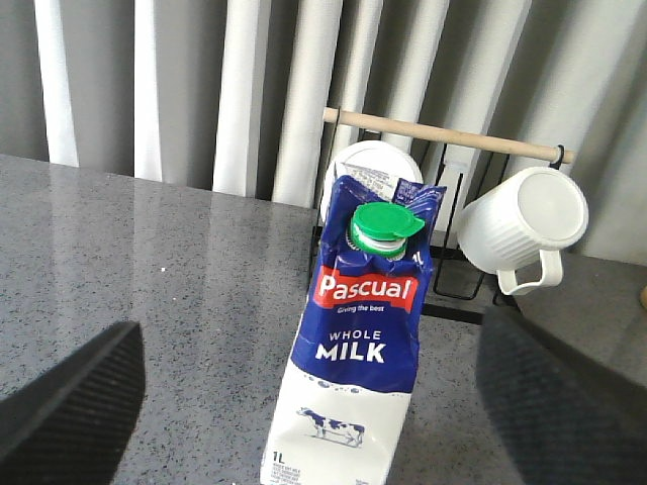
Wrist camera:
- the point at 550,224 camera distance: 16.6 in.
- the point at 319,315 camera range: 9.4 in.
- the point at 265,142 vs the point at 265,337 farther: The point at 265,142.
